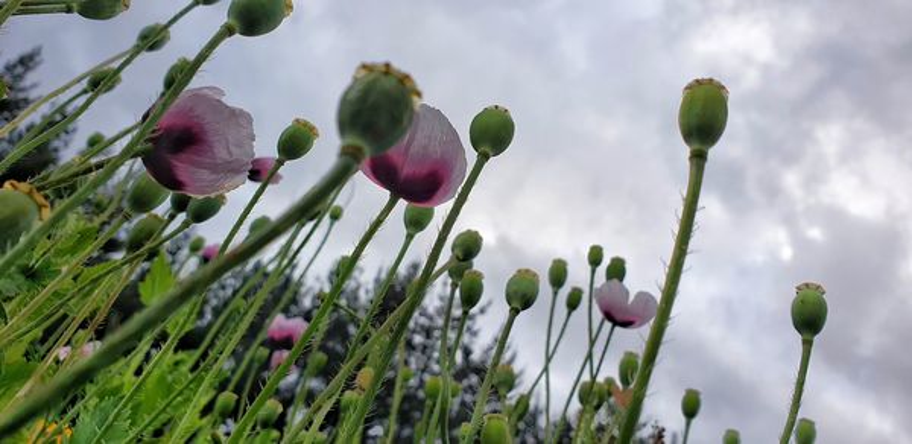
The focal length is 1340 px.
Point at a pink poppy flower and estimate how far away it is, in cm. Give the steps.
Location: (201, 145)
Edge pixels: (161, 184), (239, 108)
Size in pixels = √((239 − 161)² + (184 − 108)²) = 109 px
Physical size ≈ 6.4 cm
Distance = focal length × physical size / size in pixels = 1340 × 6.4 / 109 = 78.7 cm
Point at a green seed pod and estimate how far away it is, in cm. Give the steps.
Location: (376, 108)
Edge pixels: (357, 146), (395, 69)
Size in pixels = √((395 − 357)² + (146 − 69)²) = 86 px
Physical size ≈ 3.3 cm
Distance = focal length × physical size / size in pixels = 1340 × 3.3 / 86 = 51.4 cm
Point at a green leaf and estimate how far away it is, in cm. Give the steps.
Location: (157, 280)
Edge pixels: (146, 304), (166, 260)
Size in pixels = √((166 − 146)² + (304 − 260)²) = 48 px
Physical size ≈ 4.9 cm
Distance = focal length × physical size / size in pixels = 1340 × 4.9 / 48 = 136.8 cm
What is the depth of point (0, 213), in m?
0.559
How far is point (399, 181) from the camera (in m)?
0.786
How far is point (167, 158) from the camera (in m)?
0.774
